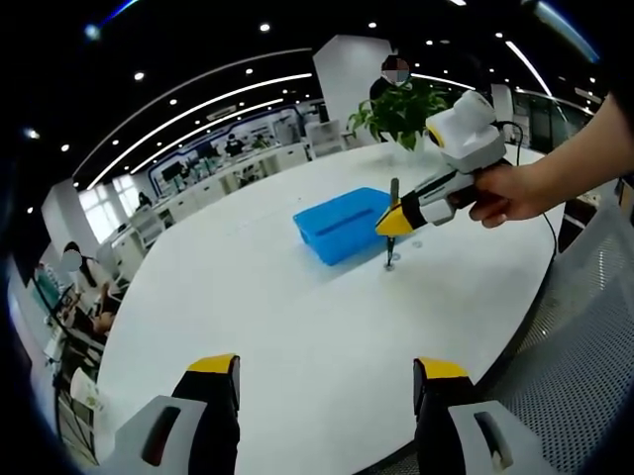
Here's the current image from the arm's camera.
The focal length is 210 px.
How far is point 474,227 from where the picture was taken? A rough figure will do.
~31 cm.
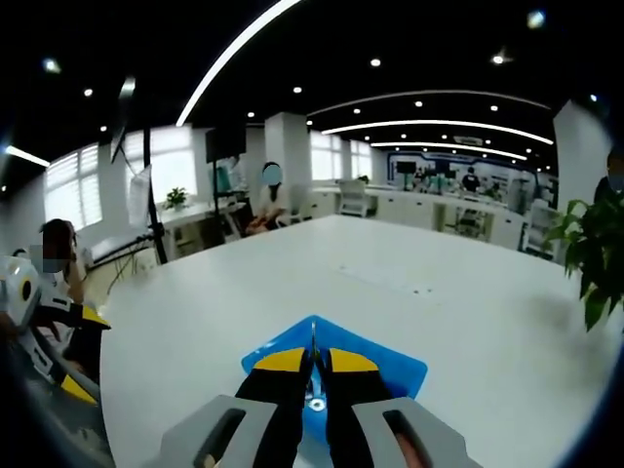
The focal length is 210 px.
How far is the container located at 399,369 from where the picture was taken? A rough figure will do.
~19 cm.
